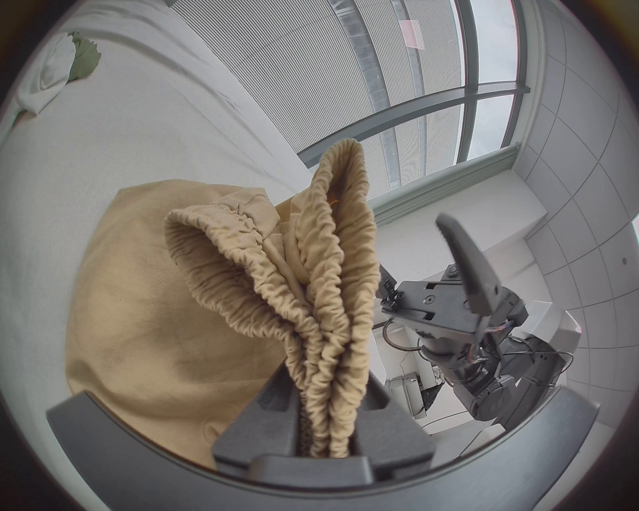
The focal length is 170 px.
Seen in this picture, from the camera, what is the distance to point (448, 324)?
4.17 inches

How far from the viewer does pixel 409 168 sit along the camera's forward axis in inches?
55.51

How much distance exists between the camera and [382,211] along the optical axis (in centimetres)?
168.5

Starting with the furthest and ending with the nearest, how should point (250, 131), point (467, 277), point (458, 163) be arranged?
point (458, 163)
point (250, 131)
point (467, 277)

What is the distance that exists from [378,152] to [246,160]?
4.025ft

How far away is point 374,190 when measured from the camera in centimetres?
156.1

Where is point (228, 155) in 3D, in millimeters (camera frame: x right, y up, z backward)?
(-188, 209, -305)

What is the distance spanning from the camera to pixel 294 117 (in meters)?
0.943

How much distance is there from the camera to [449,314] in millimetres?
112

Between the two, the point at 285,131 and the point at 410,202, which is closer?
the point at 285,131

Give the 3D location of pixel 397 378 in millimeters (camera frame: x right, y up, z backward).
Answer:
(1114, -1741, -1978)

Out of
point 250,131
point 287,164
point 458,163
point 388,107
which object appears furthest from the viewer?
point 458,163

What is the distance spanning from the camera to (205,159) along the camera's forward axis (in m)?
0.238

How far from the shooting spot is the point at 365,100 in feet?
3.015

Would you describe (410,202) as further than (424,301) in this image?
Yes

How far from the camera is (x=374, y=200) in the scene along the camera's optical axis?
5.280ft

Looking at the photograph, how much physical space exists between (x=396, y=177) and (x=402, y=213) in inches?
18.20

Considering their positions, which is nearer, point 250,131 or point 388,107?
point 250,131

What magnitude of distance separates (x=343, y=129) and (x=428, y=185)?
103.6 centimetres

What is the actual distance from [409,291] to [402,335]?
243.6 centimetres

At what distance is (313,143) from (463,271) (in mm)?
1375

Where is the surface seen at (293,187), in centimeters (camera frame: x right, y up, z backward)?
(-9.7, 26.3, -63.1)

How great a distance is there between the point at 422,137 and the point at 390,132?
345 millimetres
